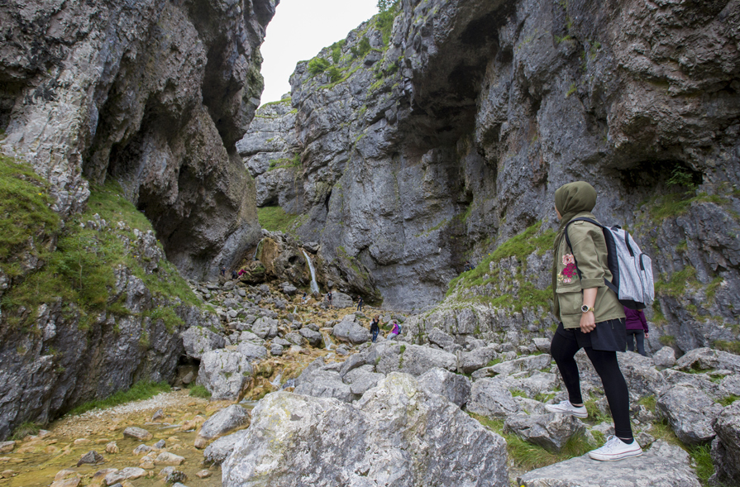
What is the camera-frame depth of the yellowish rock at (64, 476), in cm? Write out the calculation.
Edges: (54, 478), (79, 478)
Actual size across the view ≈ 31.9 cm
Size in pixels = 79 - 54 = 25 px
Focal length ≈ 340 px
Depth = focal length × actual size / size in pixels = 340 × 31.9 / 25 = 433.8 cm
